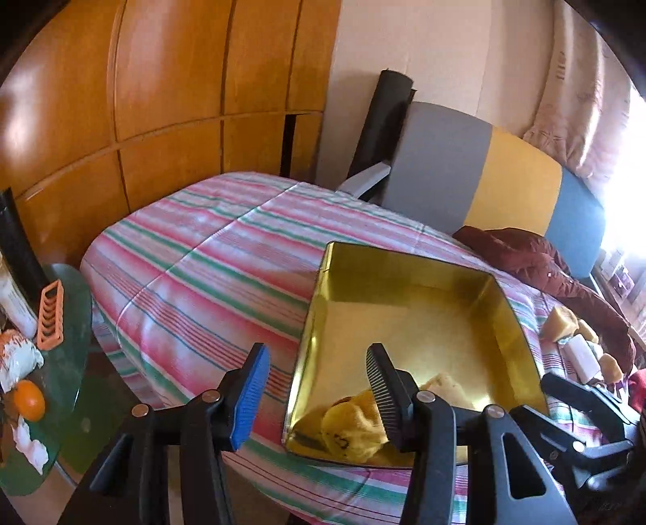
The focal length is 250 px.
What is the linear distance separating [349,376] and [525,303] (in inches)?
15.67

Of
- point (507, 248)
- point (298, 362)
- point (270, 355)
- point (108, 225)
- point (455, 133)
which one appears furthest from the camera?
point (455, 133)

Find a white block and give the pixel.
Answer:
[577, 347]

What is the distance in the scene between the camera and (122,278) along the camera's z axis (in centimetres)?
29.5

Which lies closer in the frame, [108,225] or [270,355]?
[270,355]

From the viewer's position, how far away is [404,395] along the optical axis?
8.2 cm

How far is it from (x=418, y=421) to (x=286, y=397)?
0.171 metres

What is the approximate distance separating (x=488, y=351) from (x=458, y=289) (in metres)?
0.114

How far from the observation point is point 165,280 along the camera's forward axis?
30.5cm

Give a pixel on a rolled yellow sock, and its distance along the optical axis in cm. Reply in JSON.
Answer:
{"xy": [355, 424], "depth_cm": 15.0}

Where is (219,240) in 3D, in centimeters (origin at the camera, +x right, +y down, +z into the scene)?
(-16.3, -6.9, 38.9)

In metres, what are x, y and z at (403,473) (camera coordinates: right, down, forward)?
(0.077, 0.172, 0.163)

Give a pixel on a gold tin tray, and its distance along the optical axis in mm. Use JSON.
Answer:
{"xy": [501, 300], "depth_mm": 287}

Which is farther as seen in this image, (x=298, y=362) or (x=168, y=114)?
(x=168, y=114)

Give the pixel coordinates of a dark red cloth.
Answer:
(537, 262)

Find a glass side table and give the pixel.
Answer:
(61, 364)

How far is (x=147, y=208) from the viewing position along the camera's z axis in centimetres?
45.9

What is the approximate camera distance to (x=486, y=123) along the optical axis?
0.693 m

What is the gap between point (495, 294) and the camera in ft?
0.998

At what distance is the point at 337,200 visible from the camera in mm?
555

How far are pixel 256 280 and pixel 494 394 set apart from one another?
0.348 meters

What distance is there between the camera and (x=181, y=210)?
459 mm
